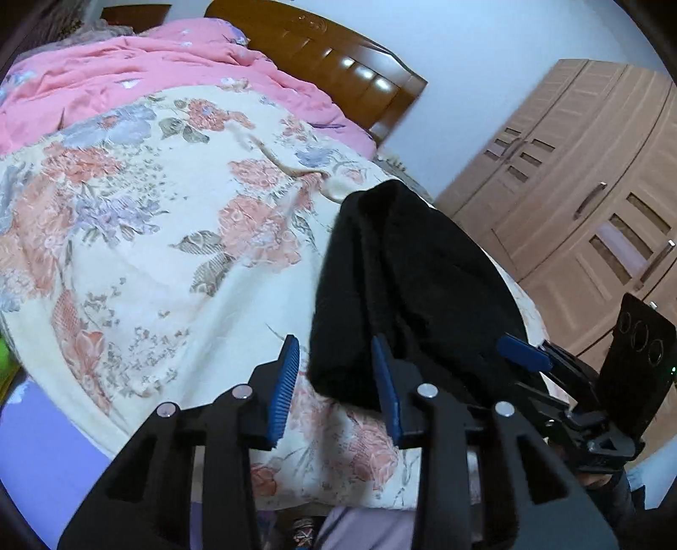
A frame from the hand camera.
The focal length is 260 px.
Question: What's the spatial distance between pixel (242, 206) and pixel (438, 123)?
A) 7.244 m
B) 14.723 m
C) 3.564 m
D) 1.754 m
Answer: D)

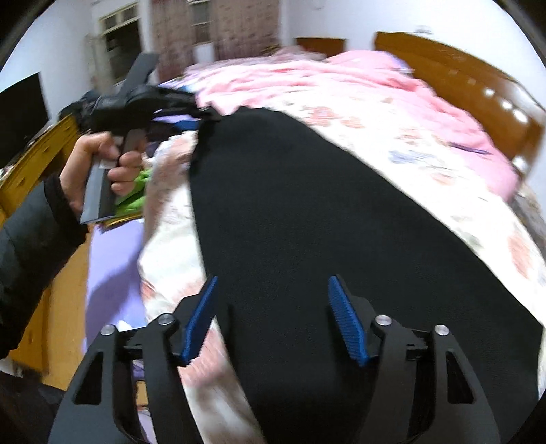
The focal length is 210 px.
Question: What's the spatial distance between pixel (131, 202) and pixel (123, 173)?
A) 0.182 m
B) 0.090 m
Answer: A)

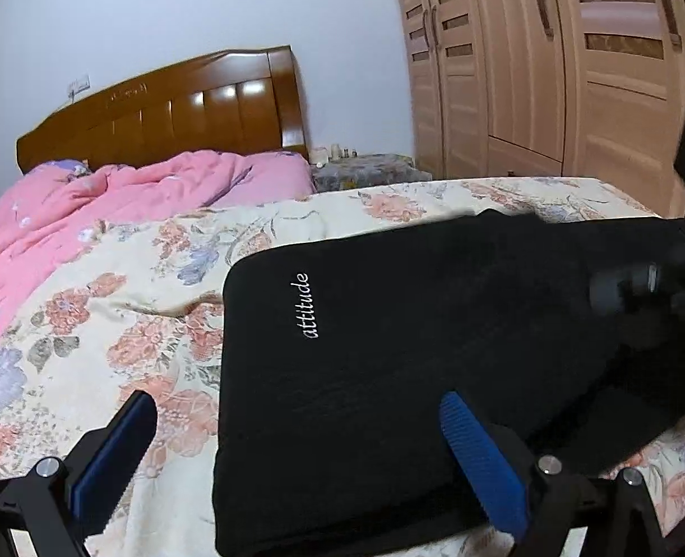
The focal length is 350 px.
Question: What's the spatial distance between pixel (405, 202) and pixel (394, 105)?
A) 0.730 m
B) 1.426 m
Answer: B)

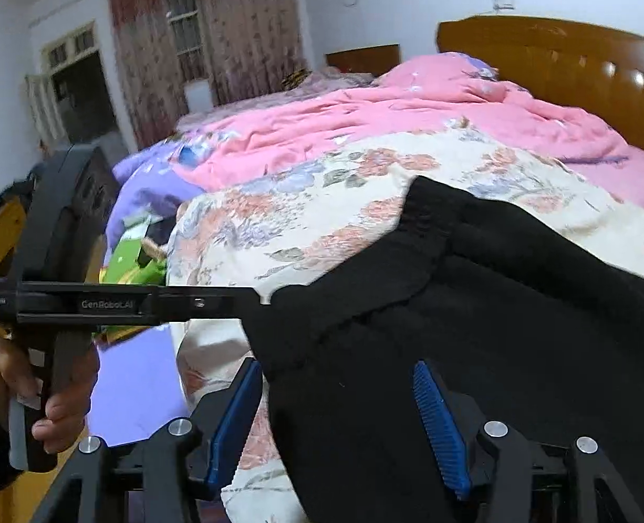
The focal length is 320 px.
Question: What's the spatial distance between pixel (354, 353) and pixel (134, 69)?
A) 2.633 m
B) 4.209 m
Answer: B)

